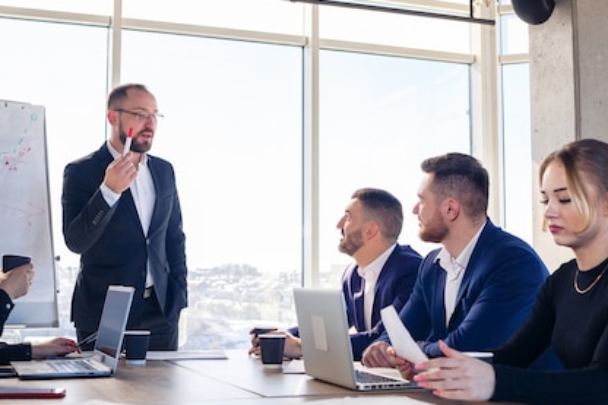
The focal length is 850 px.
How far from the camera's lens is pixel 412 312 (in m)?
2.89

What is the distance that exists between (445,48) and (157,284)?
408 cm

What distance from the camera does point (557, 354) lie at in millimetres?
2079

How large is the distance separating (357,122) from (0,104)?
9.80 ft

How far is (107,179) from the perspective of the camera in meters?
3.24

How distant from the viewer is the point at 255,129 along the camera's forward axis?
20.2ft

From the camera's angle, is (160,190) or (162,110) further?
(162,110)

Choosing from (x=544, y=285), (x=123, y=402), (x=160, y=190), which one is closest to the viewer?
(x=123, y=402)

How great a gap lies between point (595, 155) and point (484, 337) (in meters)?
0.69

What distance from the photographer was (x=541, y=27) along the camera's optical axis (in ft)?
18.1

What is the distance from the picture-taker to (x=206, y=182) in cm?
597

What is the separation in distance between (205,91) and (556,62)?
93.8 inches

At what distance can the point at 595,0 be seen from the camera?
5306 mm

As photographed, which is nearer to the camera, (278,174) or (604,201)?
(604,201)

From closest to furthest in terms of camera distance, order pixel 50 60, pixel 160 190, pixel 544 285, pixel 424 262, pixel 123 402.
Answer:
pixel 123 402 < pixel 544 285 < pixel 424 262 < pixel 160 190 < pixel 50 60

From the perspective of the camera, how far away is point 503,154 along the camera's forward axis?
6.84 metres

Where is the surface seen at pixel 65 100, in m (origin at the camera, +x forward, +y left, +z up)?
(5.63, 1.59, 0.68)

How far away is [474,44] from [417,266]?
4.07 m

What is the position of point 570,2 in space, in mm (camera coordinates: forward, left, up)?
(5268, -1640, 1231)

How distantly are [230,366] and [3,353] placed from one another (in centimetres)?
69

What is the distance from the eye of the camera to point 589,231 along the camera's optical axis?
6.64 feet

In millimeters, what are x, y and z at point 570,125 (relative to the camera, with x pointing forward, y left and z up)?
(5201, -1622, 471)

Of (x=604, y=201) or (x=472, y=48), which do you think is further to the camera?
(x=472, y=48)
